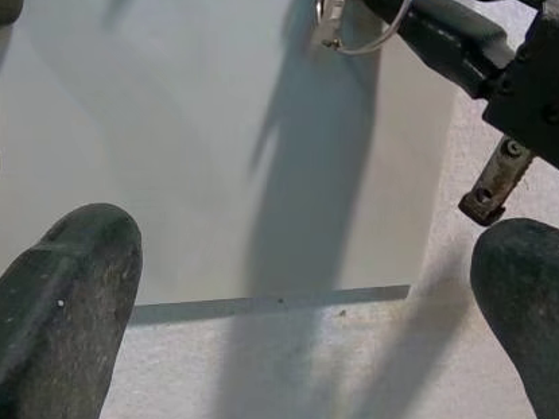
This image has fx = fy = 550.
Between point (x=49, y=353) and point (x=531, y=231), how far is it in centimeters?
7.5 centimetres
What distance separates point (x=119, y=140) from the camera in centimeters?
18.8 centimetres
Point (x=531, y=231) — depth in centimeters?
9.2 centimetres
